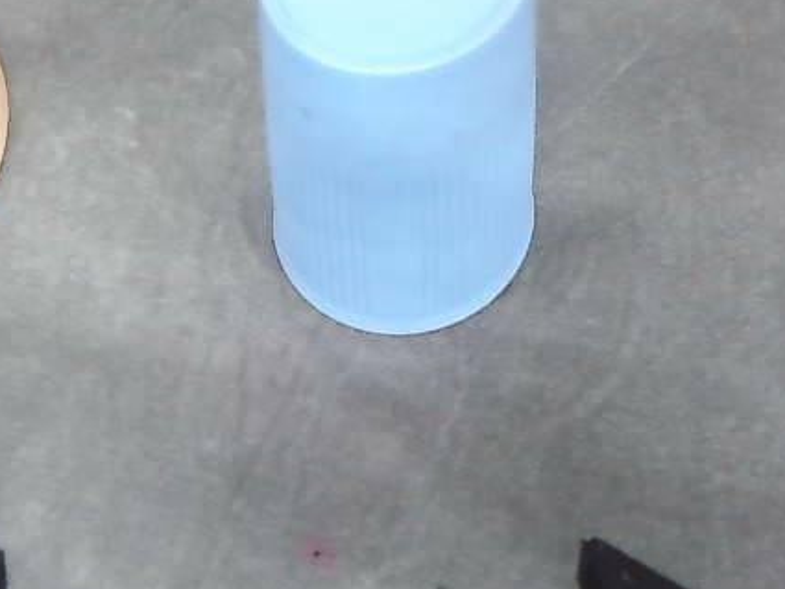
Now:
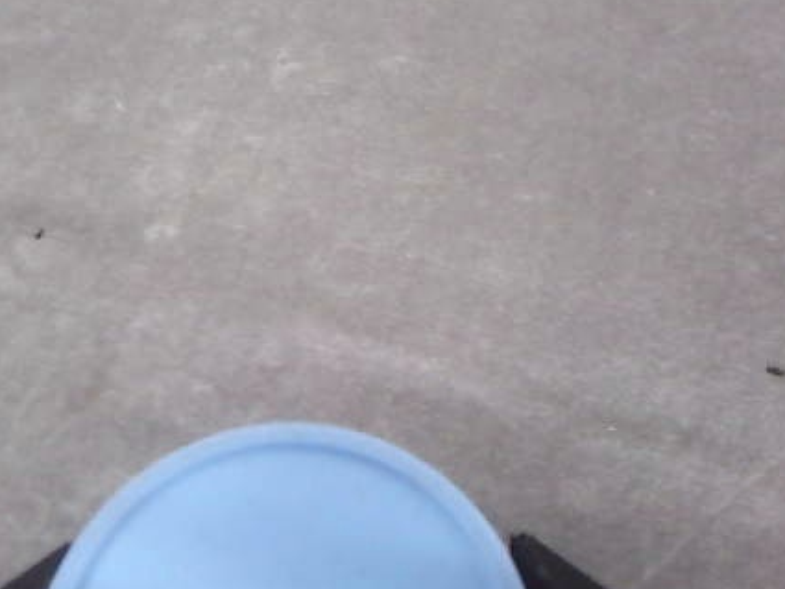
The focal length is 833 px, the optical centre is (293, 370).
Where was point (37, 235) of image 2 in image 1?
out of view
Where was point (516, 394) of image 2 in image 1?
out of view
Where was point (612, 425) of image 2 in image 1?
out of view
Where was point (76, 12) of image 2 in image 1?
out of view
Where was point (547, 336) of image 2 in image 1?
out of view
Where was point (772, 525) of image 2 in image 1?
[716, 25]
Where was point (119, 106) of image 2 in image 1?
out of view
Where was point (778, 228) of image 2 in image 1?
out of view
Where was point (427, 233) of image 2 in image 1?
out of view
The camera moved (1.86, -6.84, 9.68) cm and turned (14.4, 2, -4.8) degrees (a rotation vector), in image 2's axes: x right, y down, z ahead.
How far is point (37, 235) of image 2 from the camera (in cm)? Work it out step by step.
Same point in image 1: out of view, so can't triangulate
Estimated depth ≈ 27.9 cm
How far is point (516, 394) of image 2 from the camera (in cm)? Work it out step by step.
Same point in image 1: out of view, so can't triangulate
Estimated depth ≈ 23.4 cm
